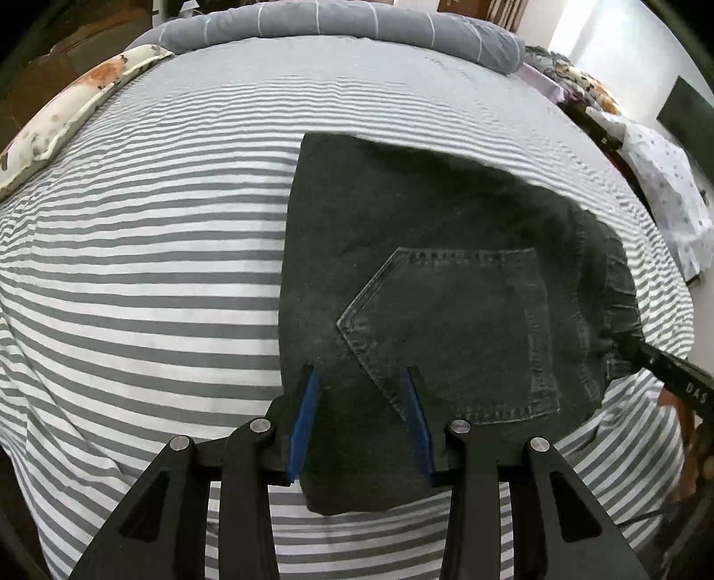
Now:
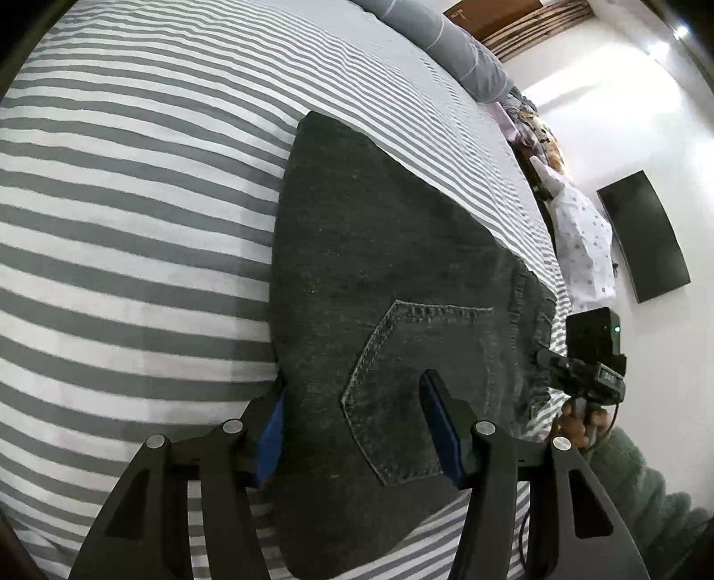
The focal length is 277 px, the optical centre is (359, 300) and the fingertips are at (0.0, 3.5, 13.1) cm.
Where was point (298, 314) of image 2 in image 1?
[293, 271]
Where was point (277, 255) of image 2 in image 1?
[286, 241]
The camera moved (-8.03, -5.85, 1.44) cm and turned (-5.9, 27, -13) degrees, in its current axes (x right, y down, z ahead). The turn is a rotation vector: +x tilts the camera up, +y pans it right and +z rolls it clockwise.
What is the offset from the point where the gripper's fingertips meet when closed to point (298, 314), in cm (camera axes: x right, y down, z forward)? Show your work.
In image 1: (293, 271)
Lens distortion: small
Corrected for the turn = (293, 271) rotated by (5.9, -27, 13) degrees = (137, 193)
Parallax in x = 137 - 298 = -161 px
Pixels from centre = 137 - 359 = -222 px
Depth = (focal length × move right - pixels from centre × move ahead) / parallax = (277 × (-8.03) - (-222) × 1.44) / (-161) = (-2224.31 - (-319.68)) / (-161) = -1904.63 / (-161) = 11.8 cm
Right of the camera = (x - centre x) × depth / focal length = (298 - 359) × 11.8 / 277 = -2.6 cm
Down from the camera = (y - centre y) × depth / focal length = (314 - 300) × 11.8 / 277 = 0.6 cm
From the fingertips = (right, down, depth) - fingertips = (-2.6, 0.6, 11.8) - (0.0, 3.5, 13.1) = (-2.6, -2.9, -1.3) cm
Between the fingers? no
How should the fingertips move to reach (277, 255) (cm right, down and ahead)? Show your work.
In image 1: (286, 241)
Lens distortion: small
Corrected for the turn = (286, 241) rotated by (5.9, -27, 13) degrees = (133, 150)
Parallax in x = 133 - 277 = -144 px
Pixels from centre = 133 - 359 = -226 px
Depth = (focal length × move right - pixels from centre × move ahead) / parallax = (277 × (-8.03) - (-226) × 1.44) / (-144) = (-2224.31 - (-325.44)) / (-144) = -1898.87 / (-144) = 13.2 cm
Right of the camera ≈ -4.1 cm
Down from the camera ≈ -2.2 cm
From the fingertips = (right, down, depth) - fingertips = (-4.1, -2.2, 13.2) - (0.0, 3.5, 13.1) = (-4.1, -5.7, 0.1) cm
Between the fingers? no
